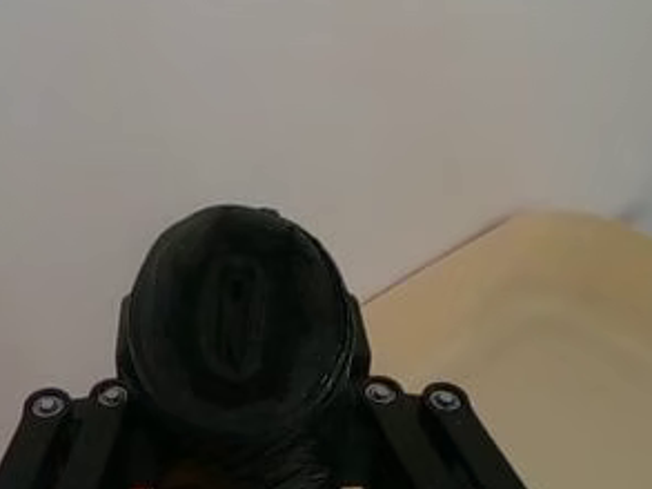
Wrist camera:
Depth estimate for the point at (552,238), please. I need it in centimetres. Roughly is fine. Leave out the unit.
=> 63
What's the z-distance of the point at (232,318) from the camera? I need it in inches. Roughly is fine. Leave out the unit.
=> 6
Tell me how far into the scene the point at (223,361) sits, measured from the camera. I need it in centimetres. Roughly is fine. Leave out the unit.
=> 16
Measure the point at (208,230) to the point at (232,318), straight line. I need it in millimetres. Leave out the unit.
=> 17
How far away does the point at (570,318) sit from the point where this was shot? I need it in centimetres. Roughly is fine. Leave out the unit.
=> 64
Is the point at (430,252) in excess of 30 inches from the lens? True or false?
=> False
